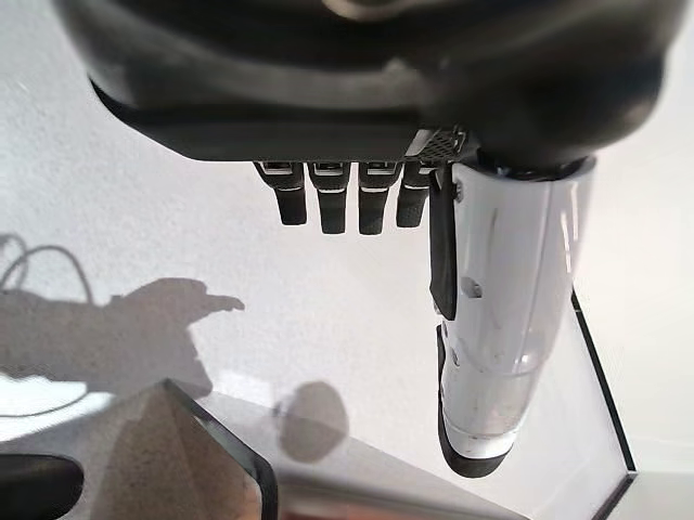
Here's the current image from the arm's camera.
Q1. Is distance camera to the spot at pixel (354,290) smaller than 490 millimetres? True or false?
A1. False.

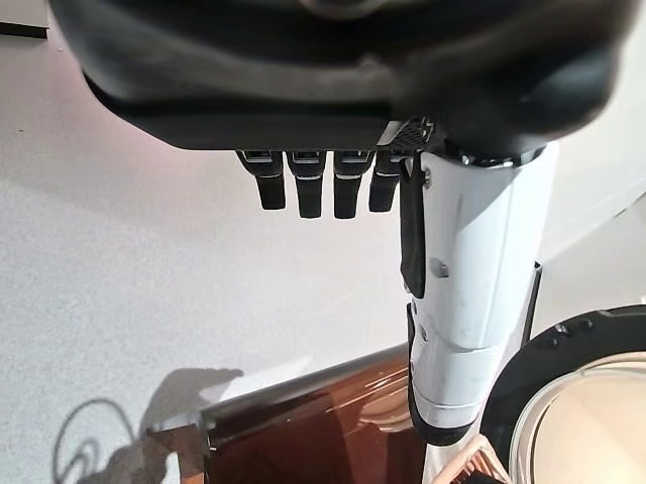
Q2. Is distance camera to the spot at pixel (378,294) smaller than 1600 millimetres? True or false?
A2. True.

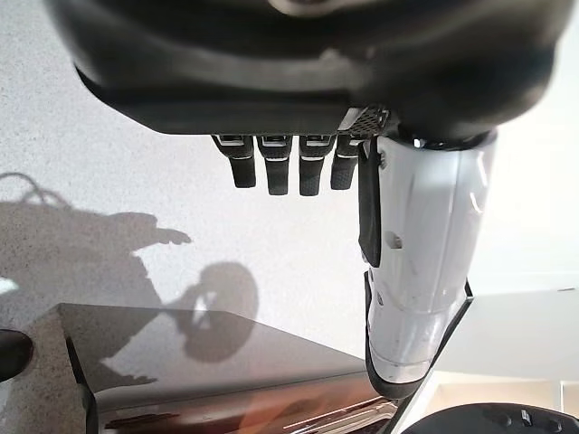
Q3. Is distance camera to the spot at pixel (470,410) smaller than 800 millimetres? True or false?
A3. True.

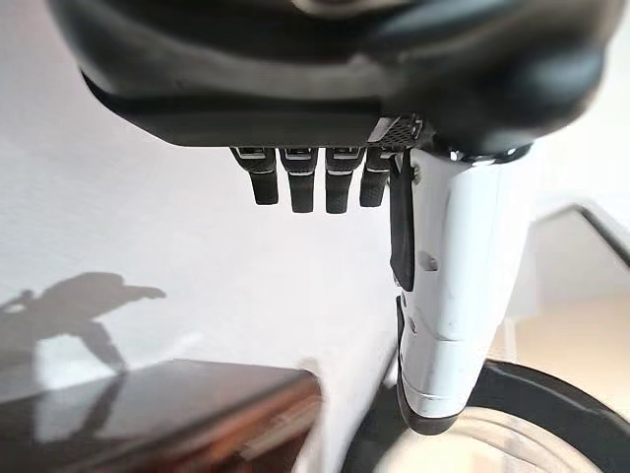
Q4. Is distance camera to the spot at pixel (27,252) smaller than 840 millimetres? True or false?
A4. True.

